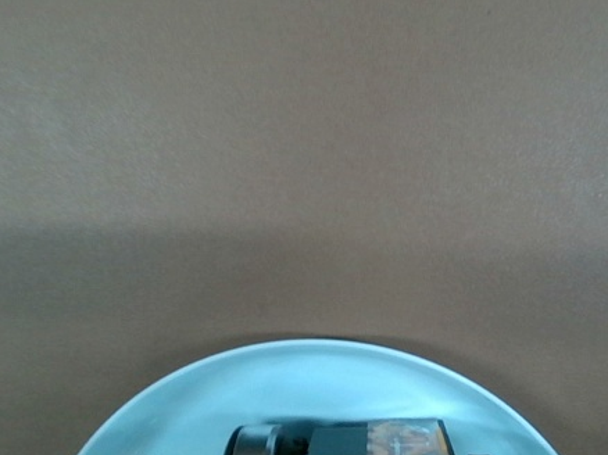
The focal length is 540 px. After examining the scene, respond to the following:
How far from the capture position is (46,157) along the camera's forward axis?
18.6cm

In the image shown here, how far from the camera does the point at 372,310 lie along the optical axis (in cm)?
17.3

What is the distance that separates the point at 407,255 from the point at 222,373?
70 mm

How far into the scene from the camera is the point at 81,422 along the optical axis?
0.611ft

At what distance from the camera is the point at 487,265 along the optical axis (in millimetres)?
168

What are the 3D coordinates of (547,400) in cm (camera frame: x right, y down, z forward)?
(8.0, 5.7, 16.7)

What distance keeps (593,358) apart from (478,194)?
0.07 metres

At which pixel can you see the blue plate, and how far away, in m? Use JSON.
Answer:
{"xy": [178, 407], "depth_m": 0.174}

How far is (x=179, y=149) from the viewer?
18.0 cm

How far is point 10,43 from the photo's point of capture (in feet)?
0.61

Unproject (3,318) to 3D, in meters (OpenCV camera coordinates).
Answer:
(-0.102, 0.031, 0.189)

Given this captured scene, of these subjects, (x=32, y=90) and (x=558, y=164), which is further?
(x=32, y=90)

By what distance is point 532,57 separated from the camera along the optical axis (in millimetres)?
166

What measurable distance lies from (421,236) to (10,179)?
13.7 centimetres

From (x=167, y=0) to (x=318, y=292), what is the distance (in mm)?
105

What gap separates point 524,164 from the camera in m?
0.17
